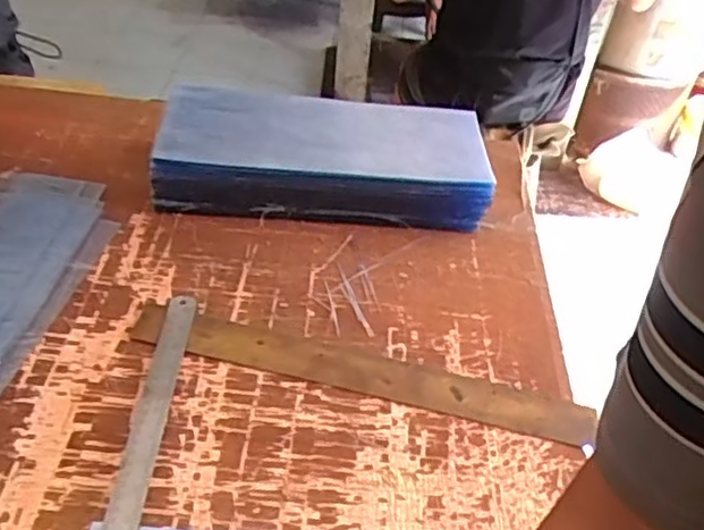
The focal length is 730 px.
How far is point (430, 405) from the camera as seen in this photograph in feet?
2.191

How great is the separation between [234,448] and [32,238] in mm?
346

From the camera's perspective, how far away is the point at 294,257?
79.5 cm

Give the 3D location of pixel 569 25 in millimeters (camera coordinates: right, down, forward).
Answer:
(435, -477, 1457)

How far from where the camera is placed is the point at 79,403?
63.0 cm

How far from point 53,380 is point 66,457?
8.5 centimetres

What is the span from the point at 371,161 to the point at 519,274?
8.17 inches

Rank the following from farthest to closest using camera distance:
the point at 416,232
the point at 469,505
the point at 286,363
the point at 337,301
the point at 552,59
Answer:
the point at 552,59, the point at 416,232, the point at 337,301, the point at 286,363, the point at 469,505

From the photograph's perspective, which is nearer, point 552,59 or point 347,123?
point 347,123

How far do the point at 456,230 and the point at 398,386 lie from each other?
24.7 cm

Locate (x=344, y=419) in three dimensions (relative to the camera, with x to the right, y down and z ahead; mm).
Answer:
(-7, 136, 645)

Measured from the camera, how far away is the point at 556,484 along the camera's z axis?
62.6 centimetres

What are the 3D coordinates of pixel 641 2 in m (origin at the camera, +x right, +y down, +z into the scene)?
(0.667, -0.604, 1.680)

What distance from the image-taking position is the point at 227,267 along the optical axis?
0.777 meters

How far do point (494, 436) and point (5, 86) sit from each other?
0.839 metres

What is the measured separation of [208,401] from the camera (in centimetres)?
64.5

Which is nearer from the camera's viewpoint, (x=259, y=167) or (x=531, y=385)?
(x=531, y=385)

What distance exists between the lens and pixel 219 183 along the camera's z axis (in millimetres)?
806

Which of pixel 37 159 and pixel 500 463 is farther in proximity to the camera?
pixel 37 159

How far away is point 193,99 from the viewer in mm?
870

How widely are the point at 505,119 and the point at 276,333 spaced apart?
1.007 meters

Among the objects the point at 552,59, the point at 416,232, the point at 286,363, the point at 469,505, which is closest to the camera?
the point at 469,505

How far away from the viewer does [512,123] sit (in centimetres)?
157.1
